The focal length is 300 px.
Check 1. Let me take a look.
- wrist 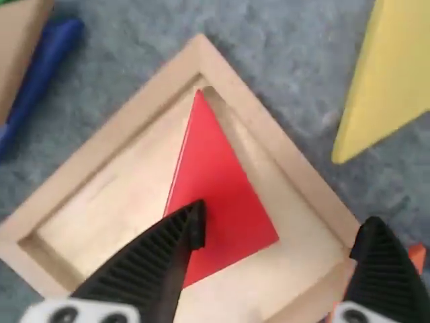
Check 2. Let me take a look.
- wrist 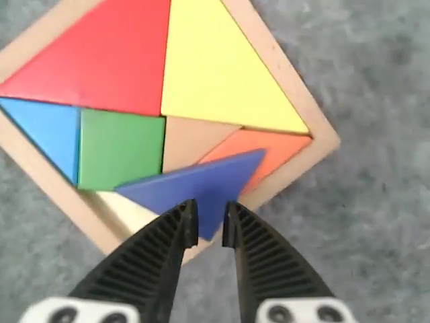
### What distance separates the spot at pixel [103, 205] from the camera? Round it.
about 0.15 meters

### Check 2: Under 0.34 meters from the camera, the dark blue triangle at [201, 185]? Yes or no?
yes

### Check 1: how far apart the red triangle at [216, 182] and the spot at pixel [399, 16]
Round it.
about 0.09 meters

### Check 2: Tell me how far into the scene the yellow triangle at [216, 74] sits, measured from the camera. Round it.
about 0.13 meters

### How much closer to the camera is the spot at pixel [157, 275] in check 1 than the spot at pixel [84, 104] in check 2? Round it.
0.04 meters

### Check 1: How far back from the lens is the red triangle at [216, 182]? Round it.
about 0.12 meters

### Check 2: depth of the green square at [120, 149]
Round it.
about 0.14 meters

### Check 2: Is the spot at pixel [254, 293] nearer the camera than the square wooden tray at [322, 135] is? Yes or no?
yes

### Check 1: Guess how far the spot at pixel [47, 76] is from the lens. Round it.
about 0.11 meters

